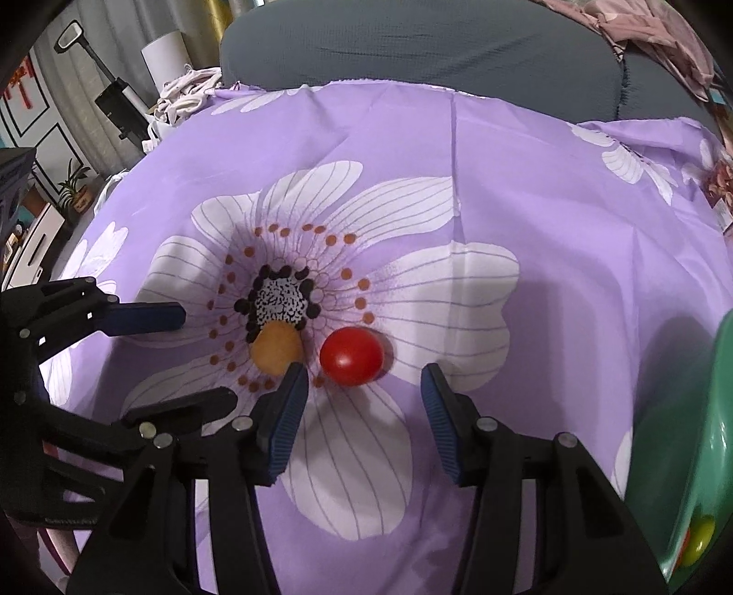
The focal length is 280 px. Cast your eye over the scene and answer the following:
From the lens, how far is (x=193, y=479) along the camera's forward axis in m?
0.06

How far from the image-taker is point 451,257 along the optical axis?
12.7cm

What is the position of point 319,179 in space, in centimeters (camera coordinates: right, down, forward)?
(-3.4, -8.5, 18.5)

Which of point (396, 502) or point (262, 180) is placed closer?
point (396, 502)

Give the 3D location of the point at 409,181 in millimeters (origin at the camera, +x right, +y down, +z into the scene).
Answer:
(28, -79, 175)

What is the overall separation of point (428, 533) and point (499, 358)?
0.09 m

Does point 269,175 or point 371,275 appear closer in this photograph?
point 371,275

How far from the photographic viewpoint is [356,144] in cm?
22.5

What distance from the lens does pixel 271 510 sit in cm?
10.3

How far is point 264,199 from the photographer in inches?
6.51

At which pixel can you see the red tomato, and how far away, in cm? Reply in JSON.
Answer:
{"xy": [352, 356], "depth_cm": 11.9}

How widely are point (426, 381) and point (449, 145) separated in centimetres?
19.9

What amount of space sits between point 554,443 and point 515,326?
6.2 centimetres

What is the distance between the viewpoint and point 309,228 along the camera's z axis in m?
0.15

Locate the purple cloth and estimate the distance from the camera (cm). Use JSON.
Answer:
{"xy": [527, 183], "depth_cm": 18.7}

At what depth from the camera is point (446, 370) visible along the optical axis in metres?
0.12

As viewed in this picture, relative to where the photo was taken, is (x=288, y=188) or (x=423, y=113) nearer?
(x=288, y=188)

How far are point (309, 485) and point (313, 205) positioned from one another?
0.15m

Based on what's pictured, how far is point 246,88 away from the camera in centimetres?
39.7
